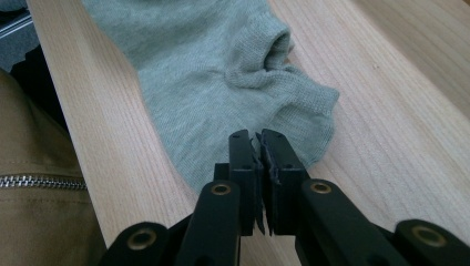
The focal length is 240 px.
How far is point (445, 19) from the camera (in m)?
0.124
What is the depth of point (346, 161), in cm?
11.1
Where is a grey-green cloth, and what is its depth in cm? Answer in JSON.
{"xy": [204, 48], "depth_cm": 13.0}
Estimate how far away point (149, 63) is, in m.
0.133
